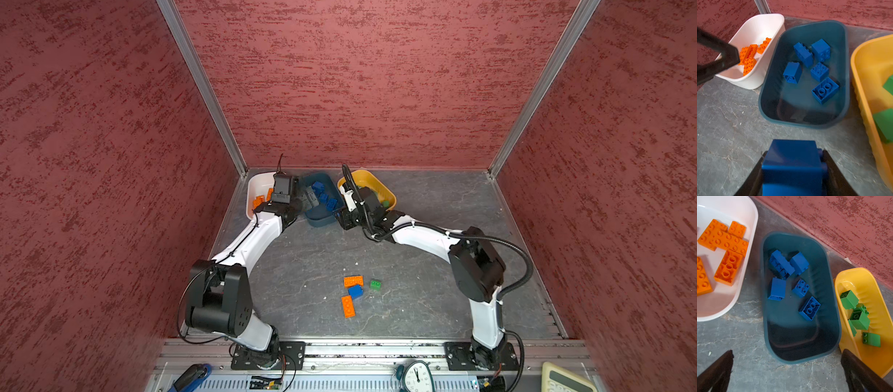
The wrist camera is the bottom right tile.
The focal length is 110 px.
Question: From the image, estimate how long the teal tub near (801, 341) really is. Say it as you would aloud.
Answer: twenty-four centimetres

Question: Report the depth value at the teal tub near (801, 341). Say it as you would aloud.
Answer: twenty-six centimetres

